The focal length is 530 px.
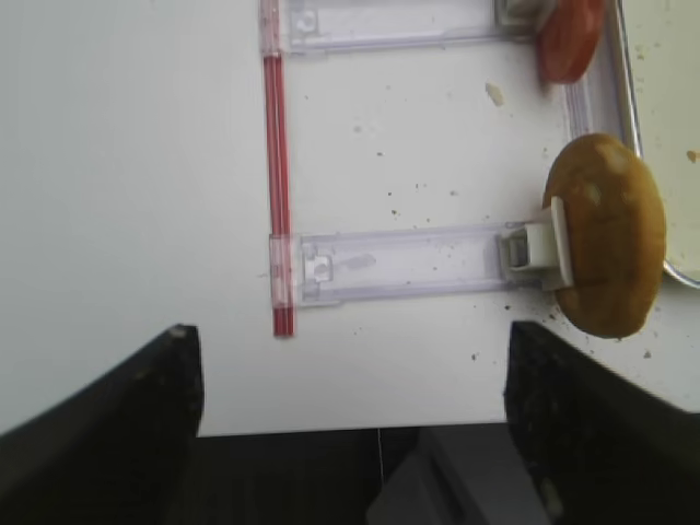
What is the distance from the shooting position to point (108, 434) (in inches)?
3.08

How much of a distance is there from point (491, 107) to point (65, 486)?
0.907ft

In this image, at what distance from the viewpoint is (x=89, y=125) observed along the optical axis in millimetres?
299

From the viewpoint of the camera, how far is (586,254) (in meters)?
0.225

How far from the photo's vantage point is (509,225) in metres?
0.288

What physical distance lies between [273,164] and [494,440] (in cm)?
19.4

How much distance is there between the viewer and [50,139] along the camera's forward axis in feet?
0.978

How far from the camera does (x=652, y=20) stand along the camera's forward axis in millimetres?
302

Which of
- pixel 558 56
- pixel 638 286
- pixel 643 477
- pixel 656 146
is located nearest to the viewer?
pixel 643 477

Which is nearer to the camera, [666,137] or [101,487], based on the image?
[101,487]

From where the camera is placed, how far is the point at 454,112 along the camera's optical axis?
0.297 metres

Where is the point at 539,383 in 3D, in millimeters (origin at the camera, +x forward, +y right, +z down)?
(101, 35, 27)

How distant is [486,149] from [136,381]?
24.2cm

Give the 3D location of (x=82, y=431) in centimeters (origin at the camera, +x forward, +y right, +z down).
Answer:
(7.5, -3.7, 2.7)

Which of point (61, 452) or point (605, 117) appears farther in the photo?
point (605, 117)

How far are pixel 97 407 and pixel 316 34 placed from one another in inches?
10.33

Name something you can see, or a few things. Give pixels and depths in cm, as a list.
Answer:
- tomato slices [568, 38]: 25.5 cm

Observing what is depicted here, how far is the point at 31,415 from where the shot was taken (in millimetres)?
279
